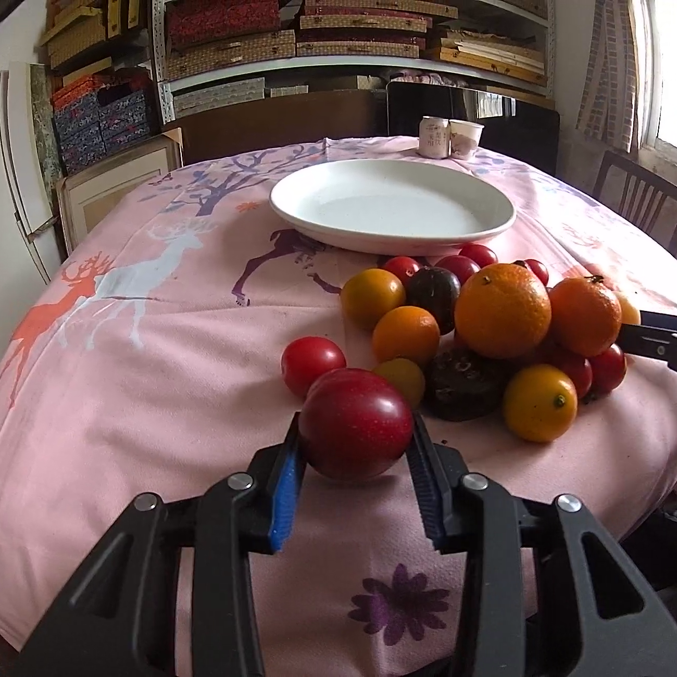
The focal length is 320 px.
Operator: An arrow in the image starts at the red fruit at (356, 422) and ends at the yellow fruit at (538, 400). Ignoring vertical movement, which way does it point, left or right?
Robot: right
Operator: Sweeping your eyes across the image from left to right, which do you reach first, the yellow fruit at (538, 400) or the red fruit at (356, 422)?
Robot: the red fruit
